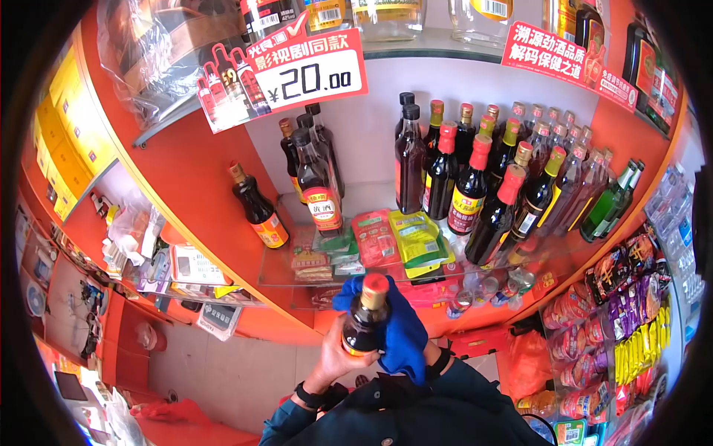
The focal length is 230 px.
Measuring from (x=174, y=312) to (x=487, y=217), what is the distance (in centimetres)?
151.1

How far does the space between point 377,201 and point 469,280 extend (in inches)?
16.17

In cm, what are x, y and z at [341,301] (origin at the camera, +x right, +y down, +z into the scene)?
(-3.4, 11.7, 32.9)

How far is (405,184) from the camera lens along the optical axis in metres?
0.482

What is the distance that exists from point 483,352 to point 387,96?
3.975ft

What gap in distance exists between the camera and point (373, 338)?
1.002 feet

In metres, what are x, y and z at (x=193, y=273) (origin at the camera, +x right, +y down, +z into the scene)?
(-0.440, 0.129, 0.458)

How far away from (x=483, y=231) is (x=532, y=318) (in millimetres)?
969

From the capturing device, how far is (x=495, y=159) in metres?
0.421

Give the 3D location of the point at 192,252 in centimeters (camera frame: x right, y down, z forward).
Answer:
(-44.2, 7.4, 46.4)

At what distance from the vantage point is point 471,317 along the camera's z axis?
36.41 inches

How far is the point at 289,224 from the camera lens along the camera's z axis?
680mm

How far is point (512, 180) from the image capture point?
27.1 centimetres

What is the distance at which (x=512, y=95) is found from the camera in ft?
1.355

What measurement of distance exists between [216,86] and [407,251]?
58.5 centimetres

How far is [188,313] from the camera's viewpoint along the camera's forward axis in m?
1.009

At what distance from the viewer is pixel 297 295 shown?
2.234ft

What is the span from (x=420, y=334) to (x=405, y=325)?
0.037 metres
